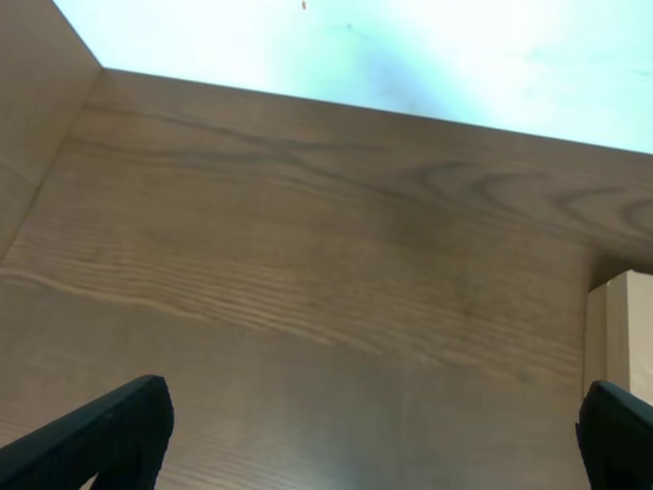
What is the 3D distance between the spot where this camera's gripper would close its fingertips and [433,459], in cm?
46.1

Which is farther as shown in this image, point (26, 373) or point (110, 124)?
point (110, 124)

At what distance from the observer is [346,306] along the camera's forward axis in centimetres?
56.5

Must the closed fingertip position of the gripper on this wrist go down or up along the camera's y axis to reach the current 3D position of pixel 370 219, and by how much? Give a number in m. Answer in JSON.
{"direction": "up", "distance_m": 0.068}

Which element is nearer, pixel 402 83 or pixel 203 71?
pixel 402 83

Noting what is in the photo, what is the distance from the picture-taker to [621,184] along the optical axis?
0.586 m

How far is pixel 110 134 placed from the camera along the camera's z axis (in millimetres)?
704

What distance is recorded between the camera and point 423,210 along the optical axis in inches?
23.75

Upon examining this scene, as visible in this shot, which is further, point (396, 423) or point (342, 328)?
point (342, 328)

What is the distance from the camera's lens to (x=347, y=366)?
0.538m

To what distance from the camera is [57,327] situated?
1.955 ft

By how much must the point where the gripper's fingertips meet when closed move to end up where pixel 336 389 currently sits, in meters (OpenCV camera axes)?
(0.005, 0.139, 0.434)

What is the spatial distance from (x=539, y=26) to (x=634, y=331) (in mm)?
344

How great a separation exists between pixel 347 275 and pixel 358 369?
12.1 cm

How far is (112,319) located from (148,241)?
4.35 inches

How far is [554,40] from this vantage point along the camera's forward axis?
1.568ft

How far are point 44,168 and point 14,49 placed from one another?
159mm

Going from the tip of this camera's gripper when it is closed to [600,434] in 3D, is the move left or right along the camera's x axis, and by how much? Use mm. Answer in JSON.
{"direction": "right", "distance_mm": 45}

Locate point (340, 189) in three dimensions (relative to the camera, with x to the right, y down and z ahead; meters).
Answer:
(0.022, -0.078, 0.629)

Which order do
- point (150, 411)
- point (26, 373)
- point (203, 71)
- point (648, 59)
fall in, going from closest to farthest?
point (150, 411) → point (648, 59) → point (26, 373) → point (203, 71)

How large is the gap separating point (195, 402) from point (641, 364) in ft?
1.608

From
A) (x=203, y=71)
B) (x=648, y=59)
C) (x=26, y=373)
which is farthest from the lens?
(x=203, y=71)

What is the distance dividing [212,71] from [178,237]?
262 millimetres

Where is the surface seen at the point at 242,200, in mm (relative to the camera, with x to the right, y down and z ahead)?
(-115, -62, 638)

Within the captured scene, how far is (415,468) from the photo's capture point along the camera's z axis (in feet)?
1.598

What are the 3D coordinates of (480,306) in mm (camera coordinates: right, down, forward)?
(198, 79, 546)

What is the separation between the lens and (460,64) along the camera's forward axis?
0.548 metres
